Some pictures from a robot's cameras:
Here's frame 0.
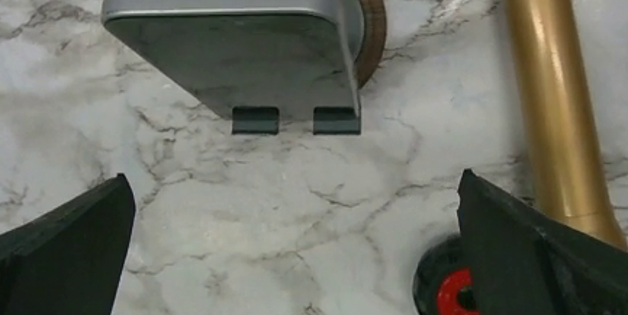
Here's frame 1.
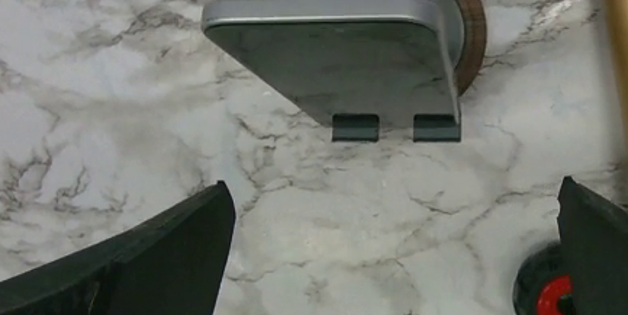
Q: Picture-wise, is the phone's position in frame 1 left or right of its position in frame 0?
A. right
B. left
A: A
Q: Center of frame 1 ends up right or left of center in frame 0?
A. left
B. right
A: A
